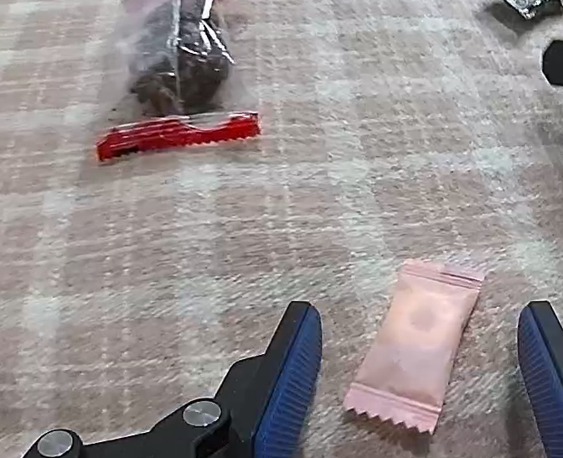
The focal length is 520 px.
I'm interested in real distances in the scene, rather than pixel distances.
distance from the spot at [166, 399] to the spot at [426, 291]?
Approx. 7.1 cm.

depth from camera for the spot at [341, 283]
Approx. 13.6 cm.

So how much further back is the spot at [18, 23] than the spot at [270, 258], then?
Approx. 6.5 cm.

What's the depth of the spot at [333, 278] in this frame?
Approx. 13.7 cm.

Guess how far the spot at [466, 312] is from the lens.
Approx. 12.2 cm.

